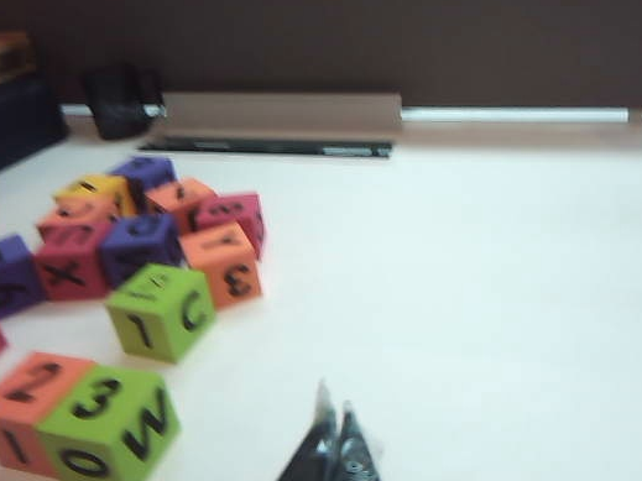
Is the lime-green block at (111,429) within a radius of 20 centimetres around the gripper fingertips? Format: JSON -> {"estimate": false}
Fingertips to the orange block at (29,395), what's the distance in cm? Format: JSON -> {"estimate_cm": 32.3}
